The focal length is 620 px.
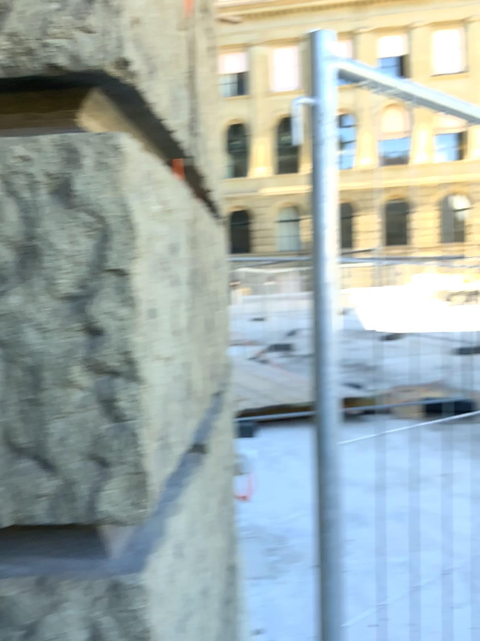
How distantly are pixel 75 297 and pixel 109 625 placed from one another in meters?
0.38

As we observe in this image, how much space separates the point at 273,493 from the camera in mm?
4873

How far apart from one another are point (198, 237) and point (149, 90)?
506mm

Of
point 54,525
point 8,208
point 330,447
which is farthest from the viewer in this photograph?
point 330,447

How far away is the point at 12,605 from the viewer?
72 cm

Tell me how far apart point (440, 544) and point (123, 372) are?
3757 millimetres

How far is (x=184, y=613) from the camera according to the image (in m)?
0.95

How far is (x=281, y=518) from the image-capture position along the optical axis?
4385mm

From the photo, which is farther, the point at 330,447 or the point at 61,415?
the point at 330,447

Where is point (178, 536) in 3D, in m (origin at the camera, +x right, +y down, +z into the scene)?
(-0.09, 0.32, 0.92)

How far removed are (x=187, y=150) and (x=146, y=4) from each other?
0.42 m

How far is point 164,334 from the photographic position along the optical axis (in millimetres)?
853

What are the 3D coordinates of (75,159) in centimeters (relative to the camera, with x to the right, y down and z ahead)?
(-18, -18, 68)

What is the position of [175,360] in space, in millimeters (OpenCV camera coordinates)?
(-98, 62, 947)

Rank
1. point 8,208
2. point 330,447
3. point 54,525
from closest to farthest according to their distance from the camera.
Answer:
point 8,208
point 54,525
point 330,447

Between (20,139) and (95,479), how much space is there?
39 centimetres

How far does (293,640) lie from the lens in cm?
297

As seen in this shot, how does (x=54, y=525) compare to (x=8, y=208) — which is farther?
(x=54, y=525)

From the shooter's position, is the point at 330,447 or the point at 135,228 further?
the point at 330,447

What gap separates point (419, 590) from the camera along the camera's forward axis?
3.39m

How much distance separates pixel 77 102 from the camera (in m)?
0.76

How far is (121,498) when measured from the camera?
0.70 m

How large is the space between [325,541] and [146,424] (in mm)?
471
